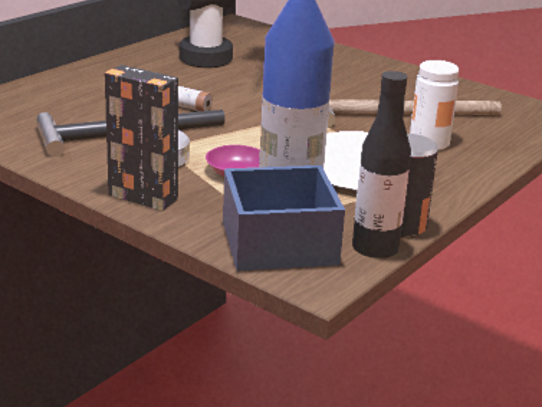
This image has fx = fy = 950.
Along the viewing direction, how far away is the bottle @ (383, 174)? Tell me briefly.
Roughly 1.13 m from the viewpoint.
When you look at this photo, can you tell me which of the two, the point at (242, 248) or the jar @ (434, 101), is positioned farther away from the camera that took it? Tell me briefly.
Probably the jar @ (434, 101).
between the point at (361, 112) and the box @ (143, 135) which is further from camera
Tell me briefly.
The point at (361, 112) is more distant.
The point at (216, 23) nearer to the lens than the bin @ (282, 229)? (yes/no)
No
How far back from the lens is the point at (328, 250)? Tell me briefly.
I'd estimate 1.15 m.
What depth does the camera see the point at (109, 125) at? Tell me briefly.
It's about 1.24 m away.
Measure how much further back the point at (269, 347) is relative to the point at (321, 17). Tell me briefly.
Close to 1.12 m.
